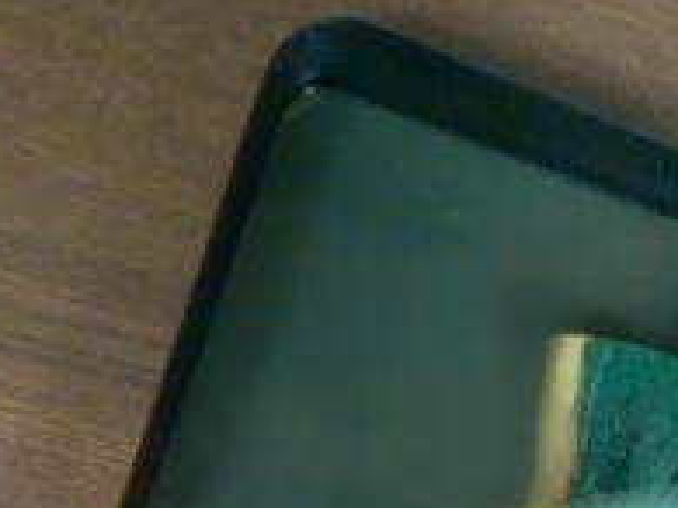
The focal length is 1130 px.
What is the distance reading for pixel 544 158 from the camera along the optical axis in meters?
0.36

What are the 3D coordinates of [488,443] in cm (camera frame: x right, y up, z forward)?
(4.7, -5.9, 34.5)

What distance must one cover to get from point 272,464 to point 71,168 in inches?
4.15

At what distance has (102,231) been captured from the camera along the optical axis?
13.35 inches

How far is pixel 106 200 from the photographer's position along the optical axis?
0.34 m

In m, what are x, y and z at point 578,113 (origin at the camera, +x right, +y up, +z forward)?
(0.070, 0.040, 0.327)

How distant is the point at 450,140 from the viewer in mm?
361

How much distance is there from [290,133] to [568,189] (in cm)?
9.1

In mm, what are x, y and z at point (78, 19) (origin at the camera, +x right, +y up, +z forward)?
(-78, 70, 351)

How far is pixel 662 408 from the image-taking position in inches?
13.57

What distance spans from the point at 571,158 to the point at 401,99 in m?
0.06

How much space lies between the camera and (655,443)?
0.34 meters

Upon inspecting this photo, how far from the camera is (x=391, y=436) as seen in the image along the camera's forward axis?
340 mm

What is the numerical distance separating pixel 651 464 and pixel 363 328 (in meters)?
0.10

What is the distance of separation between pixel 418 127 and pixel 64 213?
4.38 inches

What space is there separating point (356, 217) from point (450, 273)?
1.34 inches

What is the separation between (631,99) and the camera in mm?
378

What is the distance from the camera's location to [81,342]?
1.089 ft
